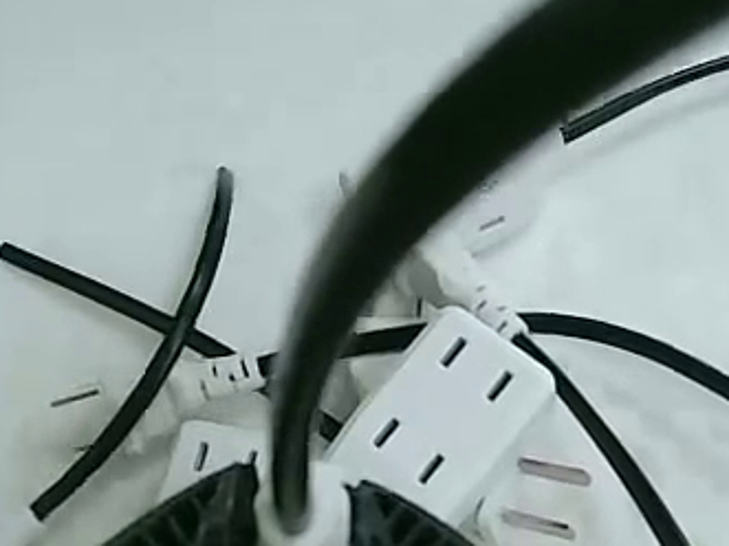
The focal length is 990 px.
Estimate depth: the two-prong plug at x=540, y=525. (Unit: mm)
216mm
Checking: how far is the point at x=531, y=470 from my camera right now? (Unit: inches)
8.9in
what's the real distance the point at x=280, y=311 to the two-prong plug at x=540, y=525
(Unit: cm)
8.9cm
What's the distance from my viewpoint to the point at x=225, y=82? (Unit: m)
0.310m
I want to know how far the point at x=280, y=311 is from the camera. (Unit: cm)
26.2cm
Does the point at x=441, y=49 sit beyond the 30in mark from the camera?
no
